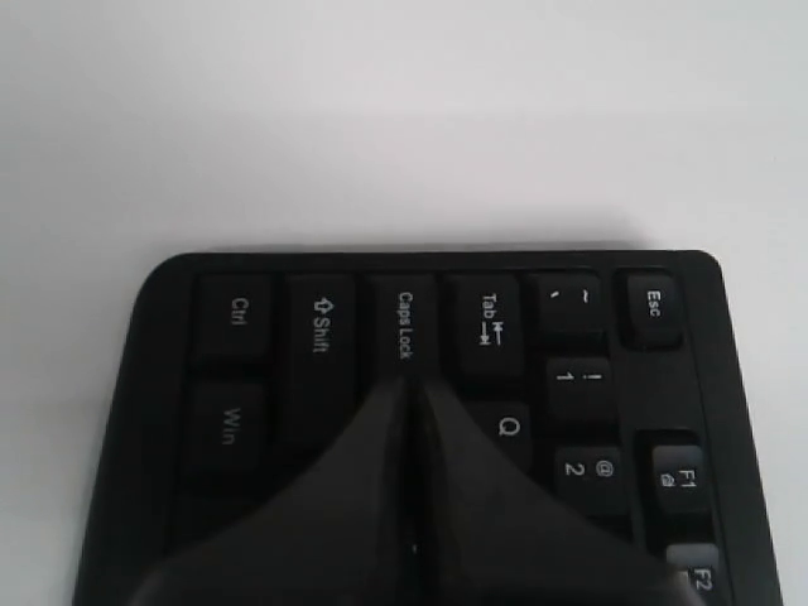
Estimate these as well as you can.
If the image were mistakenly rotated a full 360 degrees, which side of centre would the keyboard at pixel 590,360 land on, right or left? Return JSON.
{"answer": "right"}
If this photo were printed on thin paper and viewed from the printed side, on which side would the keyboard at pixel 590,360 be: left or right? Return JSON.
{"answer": "right"}
